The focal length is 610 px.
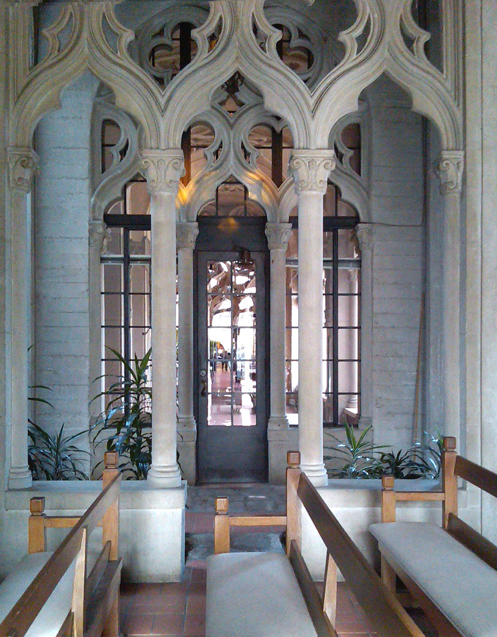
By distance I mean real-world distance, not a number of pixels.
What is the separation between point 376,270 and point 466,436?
282 centimetres

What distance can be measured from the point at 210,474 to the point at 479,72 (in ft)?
14.9

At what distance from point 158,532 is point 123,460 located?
2.65m

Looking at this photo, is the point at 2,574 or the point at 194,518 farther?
the point at 194,518

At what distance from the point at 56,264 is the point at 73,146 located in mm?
1187

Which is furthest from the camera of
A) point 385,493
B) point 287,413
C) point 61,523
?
point 287,413

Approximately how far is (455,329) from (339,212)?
18.0 feet

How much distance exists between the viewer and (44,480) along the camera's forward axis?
4.38 meters

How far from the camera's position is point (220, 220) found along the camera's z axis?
6578 millimetres

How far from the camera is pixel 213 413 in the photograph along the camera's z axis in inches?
260

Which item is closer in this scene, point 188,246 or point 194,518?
point 194,518

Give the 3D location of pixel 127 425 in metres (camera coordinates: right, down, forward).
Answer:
(-0.93, 0.82, 4.68)

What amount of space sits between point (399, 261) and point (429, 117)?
8.11 ft

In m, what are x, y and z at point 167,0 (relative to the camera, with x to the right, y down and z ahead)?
(-0.80, -3.13, 6.02)

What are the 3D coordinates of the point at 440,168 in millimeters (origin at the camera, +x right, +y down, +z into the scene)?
(1218, -954, 3889)

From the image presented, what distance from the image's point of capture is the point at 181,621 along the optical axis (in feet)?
10.6

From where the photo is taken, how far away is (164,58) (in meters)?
7.39

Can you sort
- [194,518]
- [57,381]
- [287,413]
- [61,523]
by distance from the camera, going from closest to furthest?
[61,523], [194,518], [57,381], [287,413]

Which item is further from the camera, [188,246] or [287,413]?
[287,413]

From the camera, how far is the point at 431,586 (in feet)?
8.45

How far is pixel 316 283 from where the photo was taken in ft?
12.8

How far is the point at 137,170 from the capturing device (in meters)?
6.21

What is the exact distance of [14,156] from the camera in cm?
379
